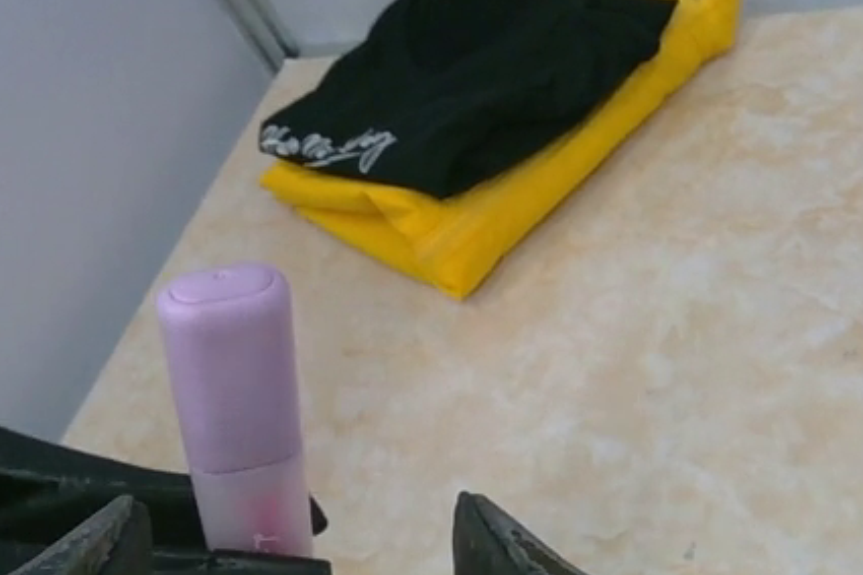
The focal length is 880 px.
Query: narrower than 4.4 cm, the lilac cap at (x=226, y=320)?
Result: yes
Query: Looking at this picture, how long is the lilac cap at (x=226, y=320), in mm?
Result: Measured end to end, the lilac cap at (x=226, y=320) is approximately 40 mm.
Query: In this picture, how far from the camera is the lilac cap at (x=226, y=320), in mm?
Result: The depth of the lilac cap at (x=226, y=320) is 154 mm.
